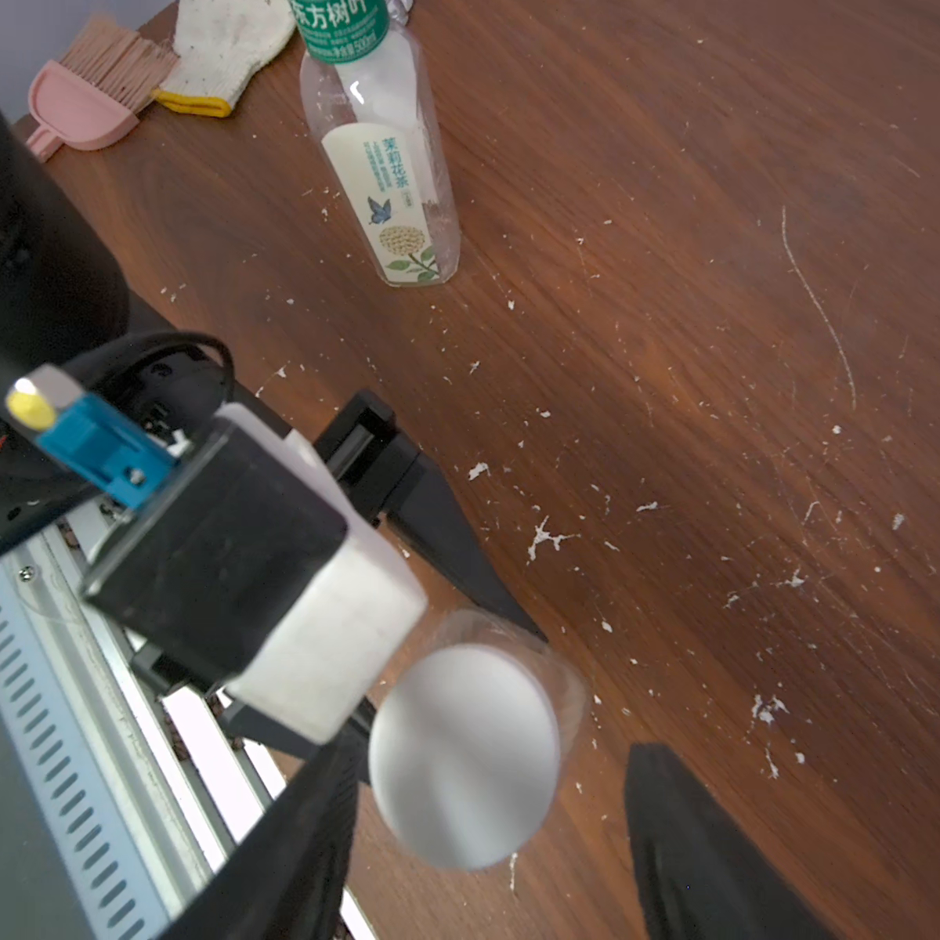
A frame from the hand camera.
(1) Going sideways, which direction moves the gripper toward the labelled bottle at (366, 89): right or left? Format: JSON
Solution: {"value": "left"}
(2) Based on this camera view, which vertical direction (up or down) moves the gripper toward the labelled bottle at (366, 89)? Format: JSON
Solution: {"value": "up"}
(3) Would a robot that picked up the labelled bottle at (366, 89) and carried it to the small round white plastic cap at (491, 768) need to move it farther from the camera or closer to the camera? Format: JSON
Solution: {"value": "closer"}
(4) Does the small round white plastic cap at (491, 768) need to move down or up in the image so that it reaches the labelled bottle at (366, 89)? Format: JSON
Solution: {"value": "up"}
